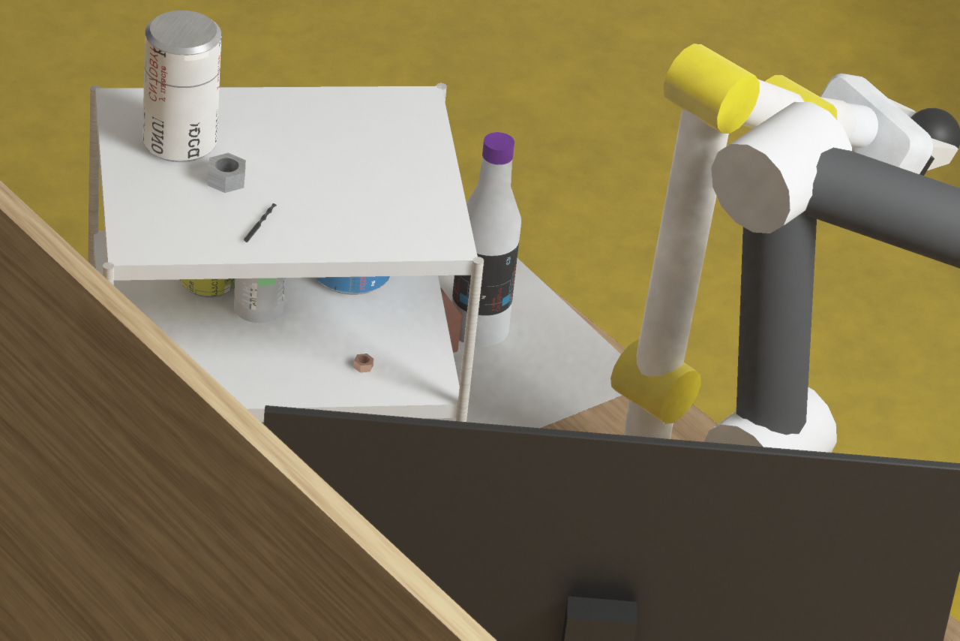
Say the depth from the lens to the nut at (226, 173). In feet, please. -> 9.5 ft.
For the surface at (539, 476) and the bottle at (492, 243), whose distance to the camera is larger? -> The bottle at (492, 243).
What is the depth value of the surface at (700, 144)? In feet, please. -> 9.5 ft.
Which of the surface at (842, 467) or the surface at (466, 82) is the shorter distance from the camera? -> The surface at (842, 467).
